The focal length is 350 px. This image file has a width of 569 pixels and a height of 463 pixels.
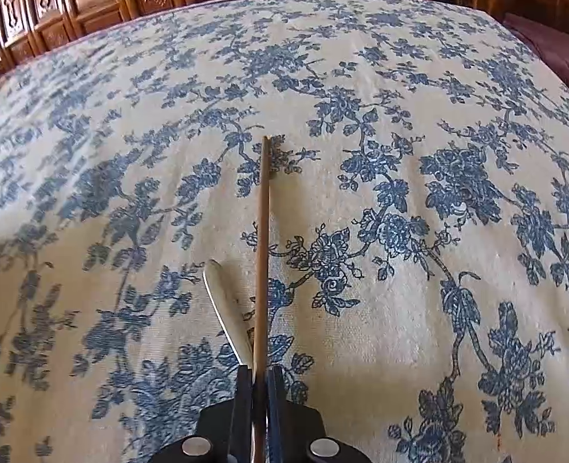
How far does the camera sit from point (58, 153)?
26.0cm

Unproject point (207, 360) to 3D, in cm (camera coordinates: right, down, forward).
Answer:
(-3.1, 5.2, 13.4)

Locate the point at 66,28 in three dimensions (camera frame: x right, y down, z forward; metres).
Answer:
(-0.851, -0.887, 1.068)

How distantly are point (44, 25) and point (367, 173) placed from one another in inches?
63.25

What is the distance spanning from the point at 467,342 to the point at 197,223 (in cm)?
14.1

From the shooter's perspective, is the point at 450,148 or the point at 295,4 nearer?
the point at 450,148

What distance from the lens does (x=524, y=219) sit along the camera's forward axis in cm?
16.4

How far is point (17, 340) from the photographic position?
0.147m

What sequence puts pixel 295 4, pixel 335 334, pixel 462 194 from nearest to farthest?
pixel 335 334
pixel 462 194
pixel 295 4

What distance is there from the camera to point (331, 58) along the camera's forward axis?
0.979 feet

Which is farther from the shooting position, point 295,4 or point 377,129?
point 295,4

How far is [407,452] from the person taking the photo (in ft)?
0.337

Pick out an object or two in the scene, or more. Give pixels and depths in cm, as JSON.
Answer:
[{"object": "thin brown chopstick", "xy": [263, 248], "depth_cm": 15.9}, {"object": "blue-flowered tablecloth", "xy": [462, 226], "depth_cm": 16.4}, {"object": "metal spoon", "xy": [224, 306], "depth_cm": 14.7}]

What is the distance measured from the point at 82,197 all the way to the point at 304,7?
15.83 inches

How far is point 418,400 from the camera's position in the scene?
11.5cm

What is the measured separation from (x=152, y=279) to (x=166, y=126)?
0.454 ft

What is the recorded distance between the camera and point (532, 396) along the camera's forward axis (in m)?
0.107

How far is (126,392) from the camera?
0.416 ft
